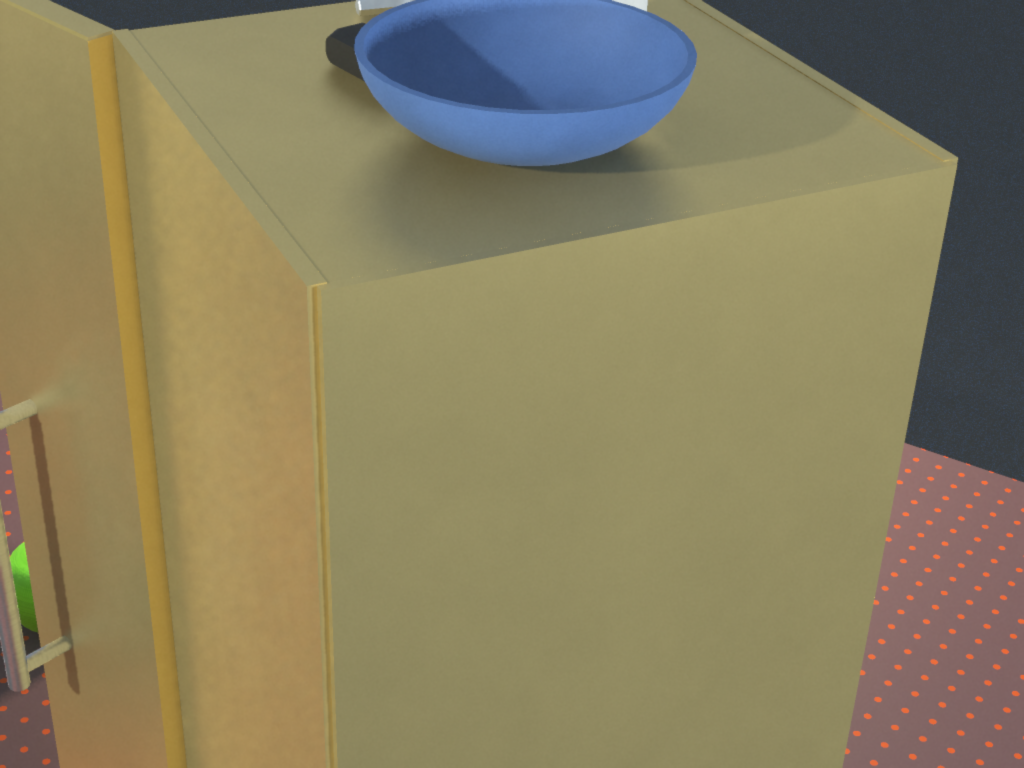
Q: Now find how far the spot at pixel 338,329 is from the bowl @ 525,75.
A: 15.9 cm
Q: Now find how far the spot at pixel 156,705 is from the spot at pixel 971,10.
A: 402.7 cm
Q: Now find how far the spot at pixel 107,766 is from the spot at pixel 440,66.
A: 48.1 cm
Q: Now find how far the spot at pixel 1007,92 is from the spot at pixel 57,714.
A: 345.1 cm
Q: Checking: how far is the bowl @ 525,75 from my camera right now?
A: 59.7 cm
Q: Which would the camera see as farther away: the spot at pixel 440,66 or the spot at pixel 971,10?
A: the spot at pixel 971,10
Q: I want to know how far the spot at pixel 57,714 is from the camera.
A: 91.7 cm
